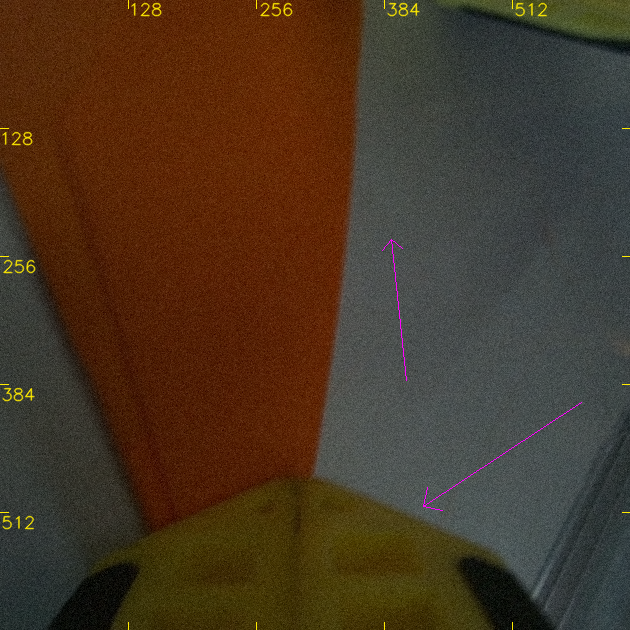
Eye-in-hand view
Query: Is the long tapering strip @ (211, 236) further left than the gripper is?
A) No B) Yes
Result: B)
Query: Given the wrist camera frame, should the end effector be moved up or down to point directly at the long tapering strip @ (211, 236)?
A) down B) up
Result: B)
